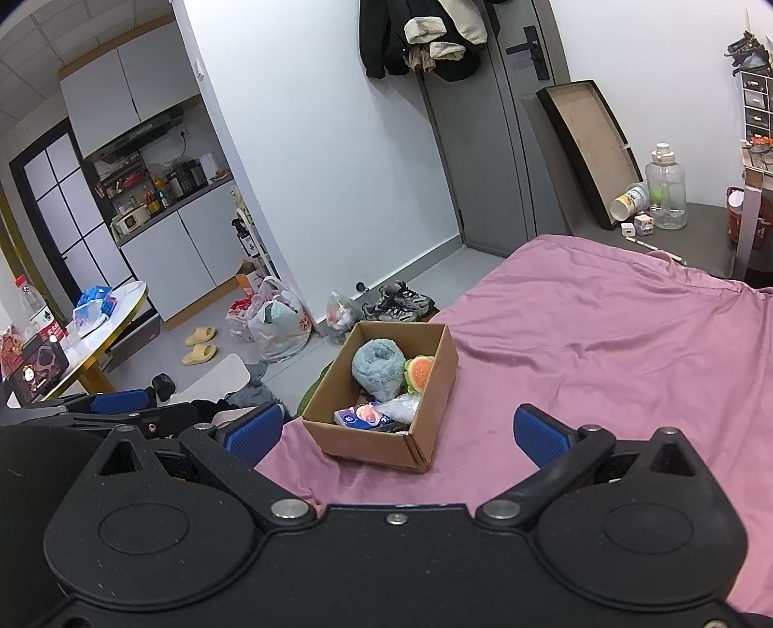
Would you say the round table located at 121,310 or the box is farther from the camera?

the round table

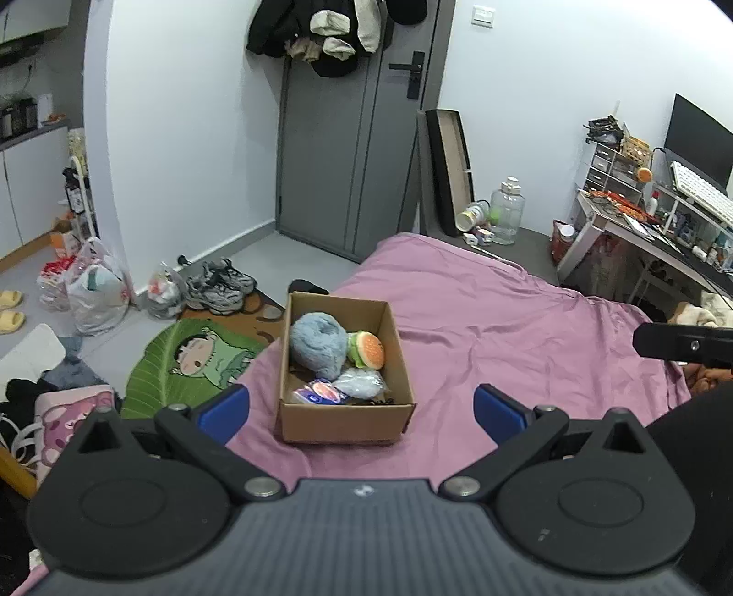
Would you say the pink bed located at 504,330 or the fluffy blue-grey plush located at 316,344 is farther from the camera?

the pink bed

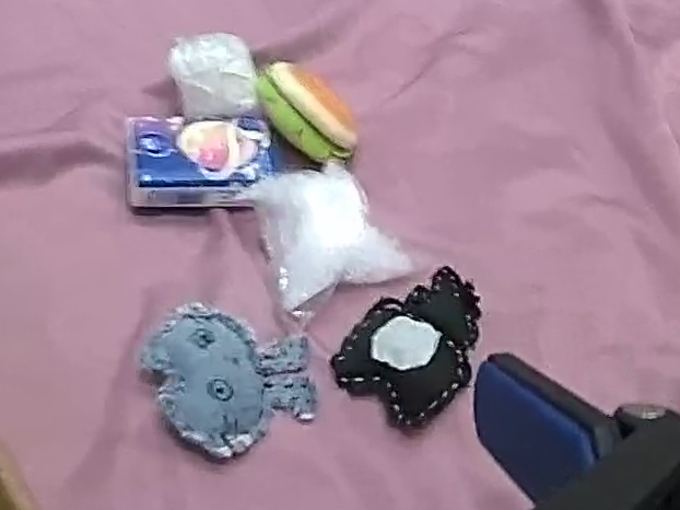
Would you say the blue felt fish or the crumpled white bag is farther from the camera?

the crumpled white bag

